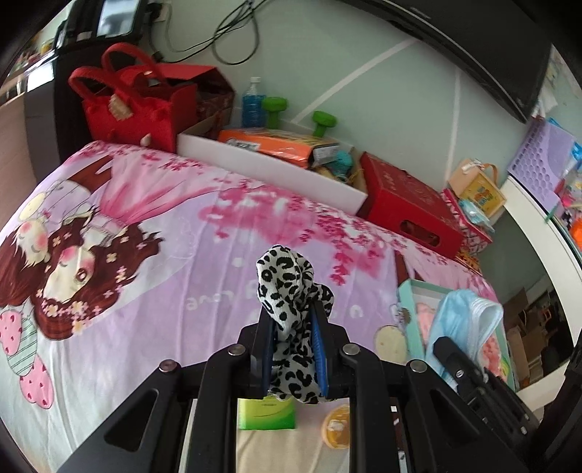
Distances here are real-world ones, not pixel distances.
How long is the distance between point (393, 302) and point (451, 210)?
0.527 metres

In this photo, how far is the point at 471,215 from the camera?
0.517m

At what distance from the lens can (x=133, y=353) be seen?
15.6 centimetres

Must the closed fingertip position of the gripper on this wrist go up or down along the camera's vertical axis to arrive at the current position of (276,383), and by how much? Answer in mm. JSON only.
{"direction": "down", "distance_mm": 27}

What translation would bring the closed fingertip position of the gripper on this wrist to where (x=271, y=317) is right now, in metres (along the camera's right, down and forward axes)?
(-0.008, -0.004, -0.032)

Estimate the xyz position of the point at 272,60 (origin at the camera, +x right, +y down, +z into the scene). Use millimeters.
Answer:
(-49, -557, 479)

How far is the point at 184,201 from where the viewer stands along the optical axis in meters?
0.307

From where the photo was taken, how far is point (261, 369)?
0.069 metres

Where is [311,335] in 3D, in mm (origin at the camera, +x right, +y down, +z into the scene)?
(10, 40, 99)

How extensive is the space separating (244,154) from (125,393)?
41.7 centimetres

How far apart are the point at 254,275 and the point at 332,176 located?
345mm

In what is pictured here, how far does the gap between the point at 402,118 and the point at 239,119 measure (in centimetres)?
51.5

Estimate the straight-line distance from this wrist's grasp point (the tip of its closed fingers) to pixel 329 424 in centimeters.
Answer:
13.7

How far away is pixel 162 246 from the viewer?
9.66 inches

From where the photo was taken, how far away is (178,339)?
0.606 ft

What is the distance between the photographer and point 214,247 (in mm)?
272

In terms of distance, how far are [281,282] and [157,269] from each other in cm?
18.9

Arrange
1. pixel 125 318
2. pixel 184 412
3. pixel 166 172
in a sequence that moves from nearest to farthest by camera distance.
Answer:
pixel 184 412
pixel 125 318
pixel 166 172

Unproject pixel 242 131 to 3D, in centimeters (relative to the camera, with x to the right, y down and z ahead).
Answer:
(-10.8, -27.1, 45.3)

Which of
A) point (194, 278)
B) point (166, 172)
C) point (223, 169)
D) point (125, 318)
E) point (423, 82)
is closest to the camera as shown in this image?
point (125, 318)

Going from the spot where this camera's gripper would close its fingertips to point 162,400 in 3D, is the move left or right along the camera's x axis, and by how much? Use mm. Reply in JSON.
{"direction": "left", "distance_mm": 38}

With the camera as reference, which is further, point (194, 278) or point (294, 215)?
point (294, 215)

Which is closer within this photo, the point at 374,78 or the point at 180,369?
the point at 180,369

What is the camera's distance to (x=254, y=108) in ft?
1.798

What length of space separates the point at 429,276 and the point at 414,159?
467 mm

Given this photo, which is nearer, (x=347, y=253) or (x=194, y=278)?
(x=194, y=278)

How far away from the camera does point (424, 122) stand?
20.94 inches
